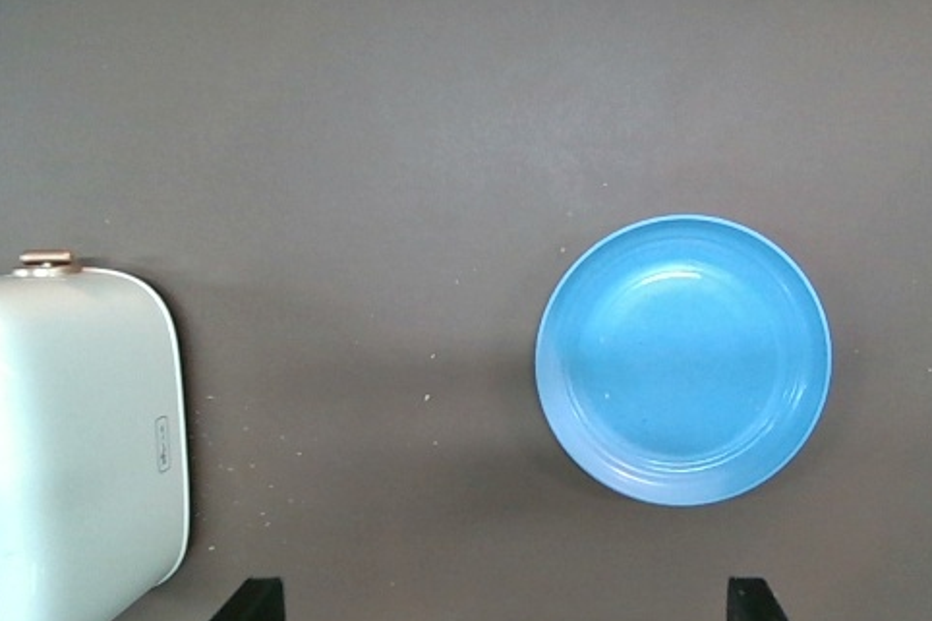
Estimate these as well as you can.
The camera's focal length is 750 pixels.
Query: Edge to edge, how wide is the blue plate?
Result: 198 millimetres.
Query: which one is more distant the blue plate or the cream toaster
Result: The blue plate.
